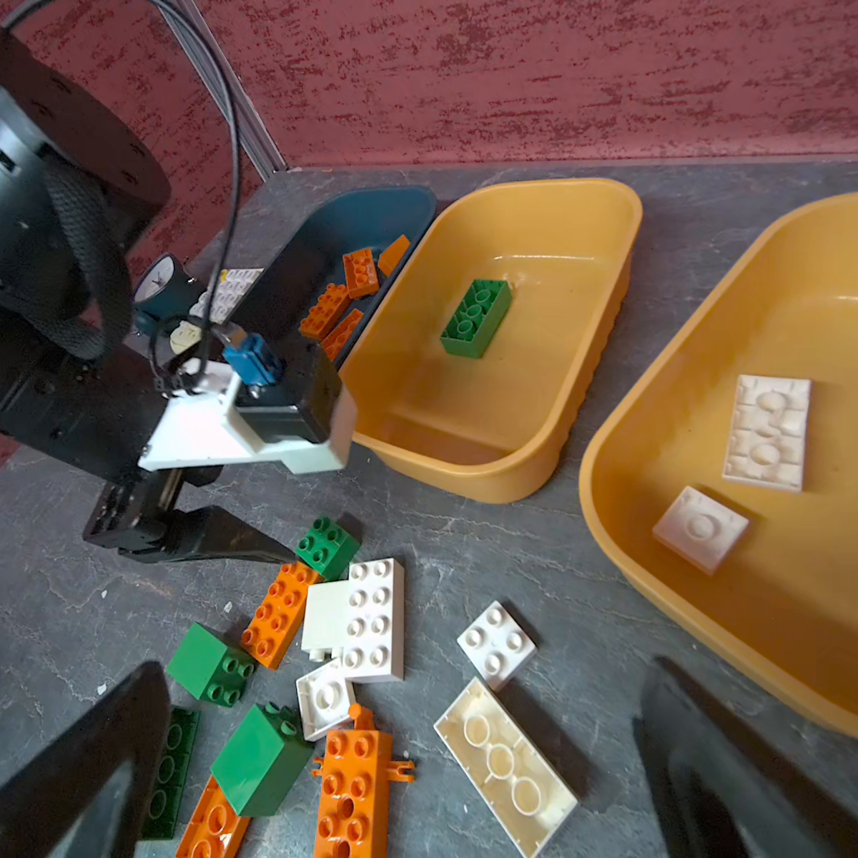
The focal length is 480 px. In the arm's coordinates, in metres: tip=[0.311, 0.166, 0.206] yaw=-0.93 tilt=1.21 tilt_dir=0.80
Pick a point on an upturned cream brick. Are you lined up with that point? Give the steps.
Upturned cream brick: at (505, 766)
Going straight down, the gripper lands at: (544, 791)
Offset right in the picture: about -0.017 m
Offset up in the picture: about 0.009 m
Picture right, in the arm's axes = (cos(yaw), sin(yaw)) = (cos(-0.93), sin(-0.93)) = (0.598, -0.802)
Picture up, in the arm's axes = (-sin(yaw), cos(yaw)) = (0.802, 0.598)
Move = offset right * picture right + offset up * picture up = -0.017 * (0.598, -0.802) + 0.009 * (0.802, 0.598) = (-0.003, 0.019) m
New position = tip + move = (0.311, 0.166) + (-0.003, 0.019) = (0.308, 0.185) m
Distance to move = sqrt((-0.003)^2 + 0.019^2) = 0.019 m
Lined up (within 0.02 m)? 0.019 < 0.02, so yes
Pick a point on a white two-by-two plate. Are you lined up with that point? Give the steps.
White two-by-two plate: at (495, 644)
Going straight down, the gripper lands at: (544, 791)
Offset right in the picture: about -0.016 m
Offset up in the picture: about 0.062 m
Picture right, in the arm's axes = (cos(yaw), sin(yaw)) = (cos(-0.93), sin(-0.93)) = (0.598, -0.802)
Picture up, in the arm's axes = (-sin(yaw), cos(yaw)) = (0.802, 0.598)
Move = offset right * picture right + offset up * picture up = -0.016 * (0.598, -0.802) + 0.062 * (0.802, 0.598) = (0.040, 0.050) m
New position = tip + move = (0.311, 0.166) + (0.040, 0.050) = (0.351, 0.216) m
Distance to move = sqrt(0.040^2 + 0.050^2) = 0.064 m
Lined up (within 0.02 m)? 0.064 >= 0.02, so no
